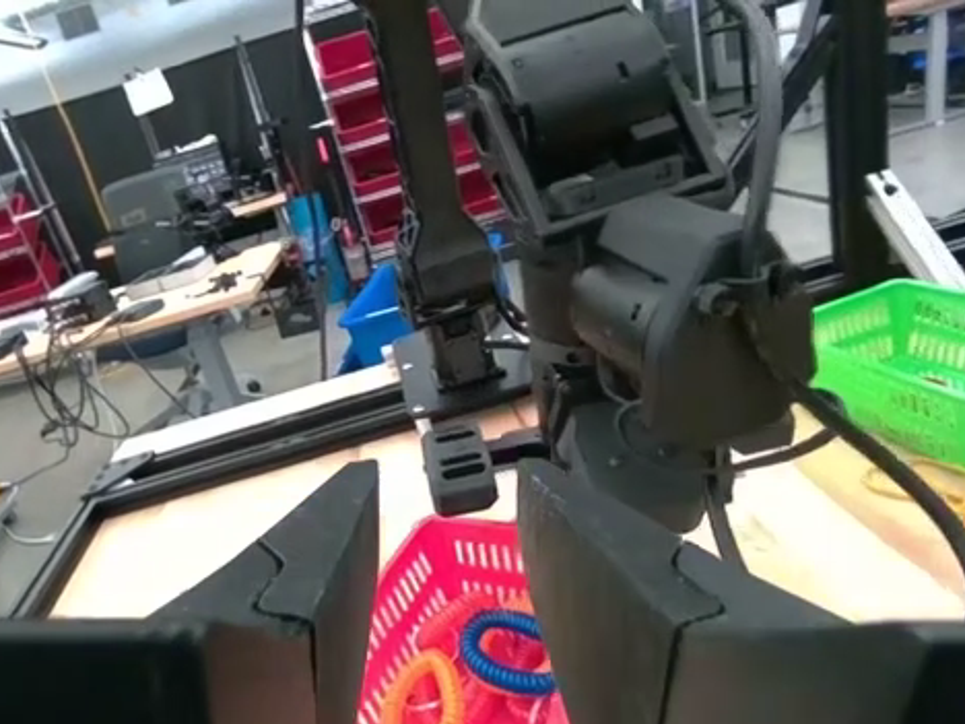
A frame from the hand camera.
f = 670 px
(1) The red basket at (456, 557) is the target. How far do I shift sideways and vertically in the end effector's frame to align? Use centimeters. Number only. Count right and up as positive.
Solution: 2.5, -16.1
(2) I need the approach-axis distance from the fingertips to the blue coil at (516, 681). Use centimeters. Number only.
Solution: 13.0
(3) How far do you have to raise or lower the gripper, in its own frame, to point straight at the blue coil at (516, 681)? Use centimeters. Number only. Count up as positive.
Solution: -16.8
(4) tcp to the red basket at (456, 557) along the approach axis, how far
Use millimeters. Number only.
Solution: 212
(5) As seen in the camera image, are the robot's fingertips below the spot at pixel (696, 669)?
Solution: no
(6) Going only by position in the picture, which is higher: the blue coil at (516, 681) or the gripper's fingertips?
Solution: the gripper's fingertips
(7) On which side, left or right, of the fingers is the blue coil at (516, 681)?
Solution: right
